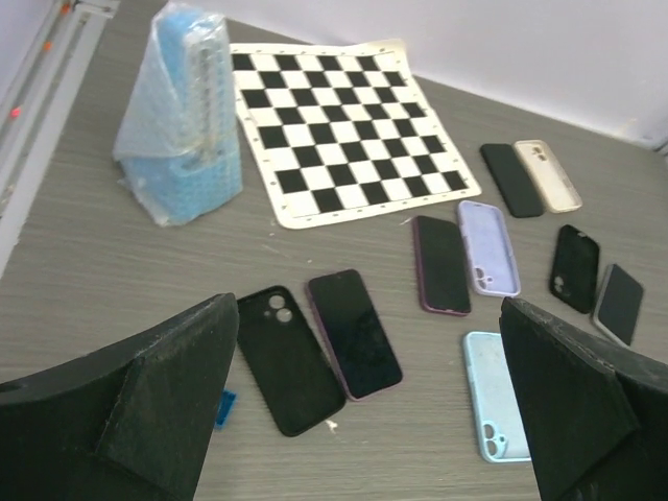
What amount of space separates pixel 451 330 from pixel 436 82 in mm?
485

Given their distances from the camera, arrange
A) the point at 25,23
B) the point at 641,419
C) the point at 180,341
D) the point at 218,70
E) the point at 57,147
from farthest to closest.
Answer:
the point at 25,23, the point at 57,147, the point at 218,70, the point at 180,341, the point at 641,419

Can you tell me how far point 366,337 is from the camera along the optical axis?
0.512 metres

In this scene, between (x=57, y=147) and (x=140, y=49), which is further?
(x=140, y=49)

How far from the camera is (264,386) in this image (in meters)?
0.455

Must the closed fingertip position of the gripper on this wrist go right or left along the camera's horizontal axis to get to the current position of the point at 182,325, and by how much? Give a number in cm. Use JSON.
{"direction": "left", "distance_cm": 4.8}

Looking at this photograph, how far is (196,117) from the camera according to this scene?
1.404 ft

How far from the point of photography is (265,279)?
52.0 centimetres

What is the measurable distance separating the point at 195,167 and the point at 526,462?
0.490m

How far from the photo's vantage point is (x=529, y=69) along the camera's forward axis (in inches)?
32.25

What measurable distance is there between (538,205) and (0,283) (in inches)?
28.02

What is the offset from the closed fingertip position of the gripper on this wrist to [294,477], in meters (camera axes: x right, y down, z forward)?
(-0.047, 0.195, 0.278)

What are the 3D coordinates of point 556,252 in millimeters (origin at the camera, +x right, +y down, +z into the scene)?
(353, 2, 682)

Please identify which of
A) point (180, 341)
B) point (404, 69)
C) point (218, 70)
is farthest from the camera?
point (404, 69)

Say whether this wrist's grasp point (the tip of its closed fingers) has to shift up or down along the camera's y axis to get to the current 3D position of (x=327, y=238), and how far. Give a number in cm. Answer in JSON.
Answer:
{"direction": "up", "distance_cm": 3.4}

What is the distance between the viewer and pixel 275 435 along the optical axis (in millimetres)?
441

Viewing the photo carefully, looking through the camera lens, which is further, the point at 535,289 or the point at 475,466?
the point at 535,289

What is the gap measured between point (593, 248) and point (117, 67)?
75.6 cm

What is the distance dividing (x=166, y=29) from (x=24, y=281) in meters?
0.269

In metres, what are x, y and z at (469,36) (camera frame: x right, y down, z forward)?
(0.237, -0.375, 0.766)

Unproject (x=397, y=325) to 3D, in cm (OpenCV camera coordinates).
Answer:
(7.7, 9.0, 53.9)

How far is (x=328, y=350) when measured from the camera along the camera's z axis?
1.634 feet

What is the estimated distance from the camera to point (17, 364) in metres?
0.414

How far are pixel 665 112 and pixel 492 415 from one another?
0.816 meters

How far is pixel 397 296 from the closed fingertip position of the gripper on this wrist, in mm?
418

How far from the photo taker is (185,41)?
385 millimetres

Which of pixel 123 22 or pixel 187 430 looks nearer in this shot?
pixel 187 430
